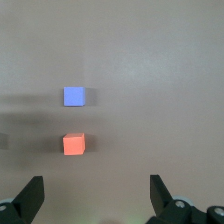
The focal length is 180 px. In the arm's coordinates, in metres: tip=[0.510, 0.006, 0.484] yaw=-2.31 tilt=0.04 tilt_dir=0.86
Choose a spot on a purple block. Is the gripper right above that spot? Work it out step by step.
Purple block: at (74, 96)
Spot straight below the gripper: (110, 113)
Error right in the picture ≈ -0.112 m
Error up in the picture ≈ 0.063 m
Picture right, in the arm's axes = (cos(yaw), sin(yaw)) = (cos(-2.31), sin(-2.31)) = (-0.674, -0.739)
Picture up, in the arm's axes = (-sin(yaw), cos(yaw)) = (0.739, -0.674)
Move = error right · picture right + error up · picture up = -0.112 · (-0.674, -0.739) + 0.063 · (0.739, -0.674) = (0.122, 0.040) m
Goal = tip + move = (0.510, 0.006) + (0.122, 0.040) = (0.632, 0.046) m
Length of the move = √(0.122² + 0.040²) = 0.128 m
Lined up (within 0.02 m)? 0.128 ≥ 0.02, so no
